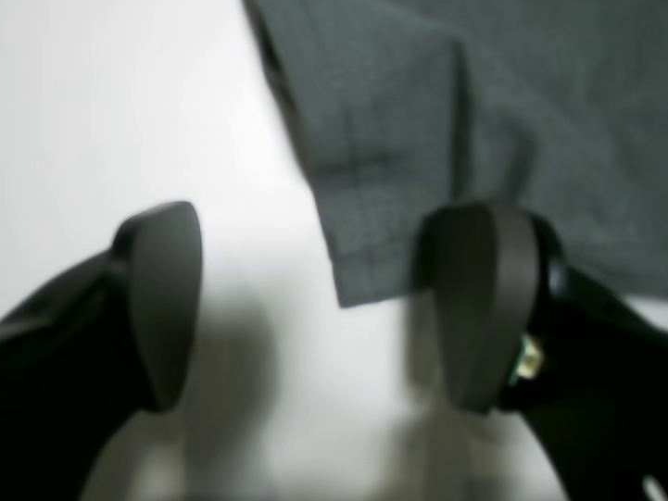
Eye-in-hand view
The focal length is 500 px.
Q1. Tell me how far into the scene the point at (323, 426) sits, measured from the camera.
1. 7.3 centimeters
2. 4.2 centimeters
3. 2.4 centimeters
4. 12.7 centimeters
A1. 4

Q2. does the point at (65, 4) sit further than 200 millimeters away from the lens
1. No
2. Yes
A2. 1

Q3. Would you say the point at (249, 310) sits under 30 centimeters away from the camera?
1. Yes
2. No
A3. 1

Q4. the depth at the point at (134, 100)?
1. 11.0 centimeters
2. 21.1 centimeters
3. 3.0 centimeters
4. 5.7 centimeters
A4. 1

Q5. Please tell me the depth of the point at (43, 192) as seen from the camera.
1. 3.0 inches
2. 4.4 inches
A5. 2

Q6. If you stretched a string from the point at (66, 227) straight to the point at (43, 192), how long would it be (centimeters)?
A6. 0.9 centimeters

